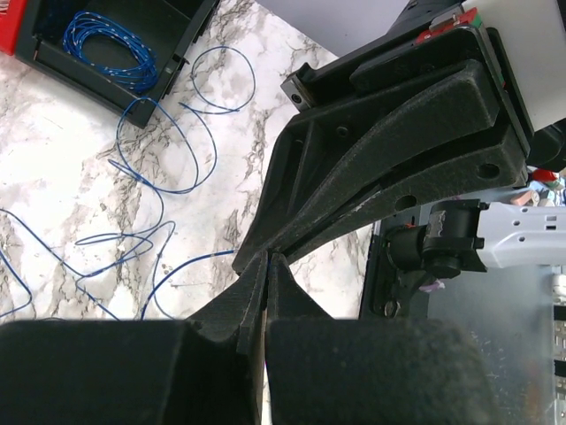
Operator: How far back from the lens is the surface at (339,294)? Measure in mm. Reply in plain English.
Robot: Close to 464 mm.
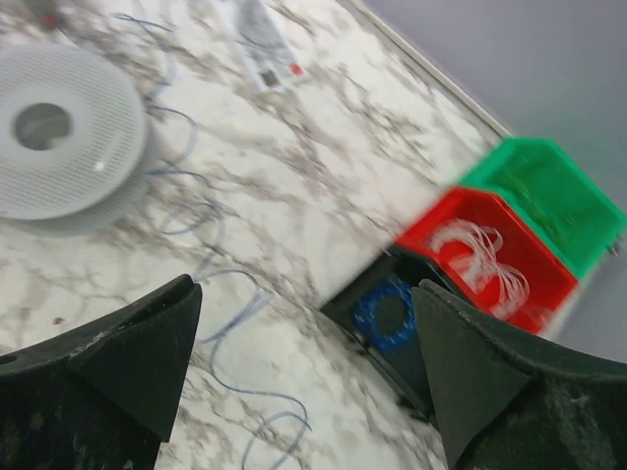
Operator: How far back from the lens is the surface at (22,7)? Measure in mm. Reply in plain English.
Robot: Close to 509 mm.
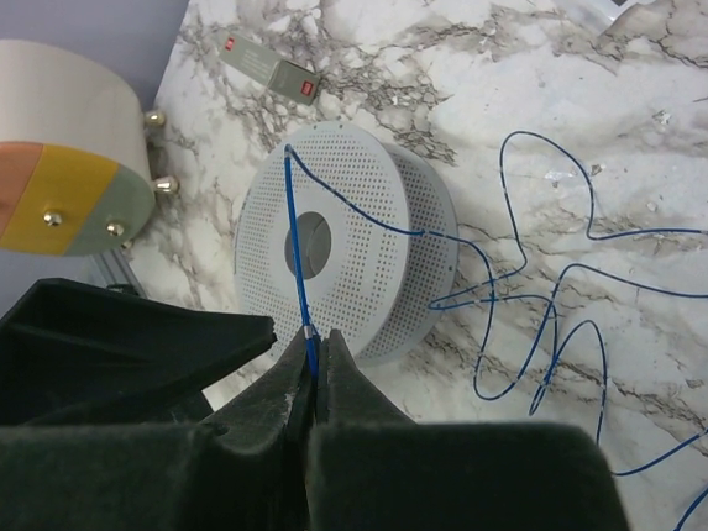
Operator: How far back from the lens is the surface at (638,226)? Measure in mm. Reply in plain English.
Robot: Close to 292 mm.
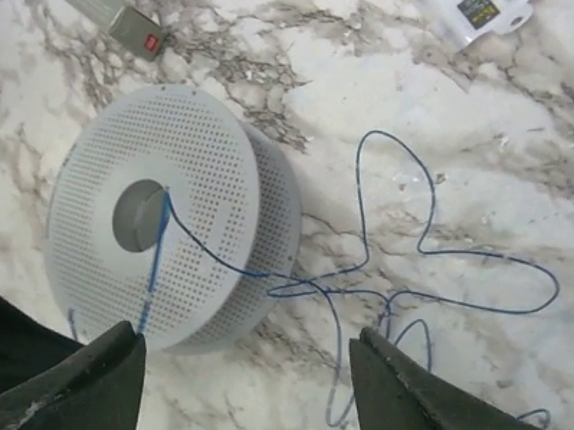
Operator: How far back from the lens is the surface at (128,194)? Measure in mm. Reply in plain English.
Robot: Close to 426 mm.
